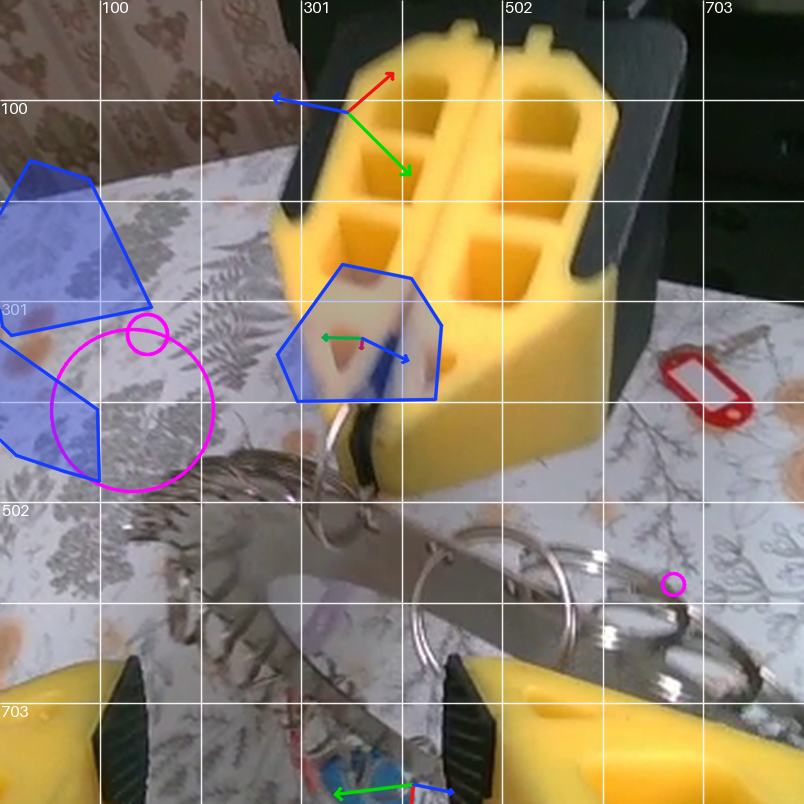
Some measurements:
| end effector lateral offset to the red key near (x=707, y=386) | right 0.194 meters |
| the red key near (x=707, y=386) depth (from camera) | 0.432 meters |
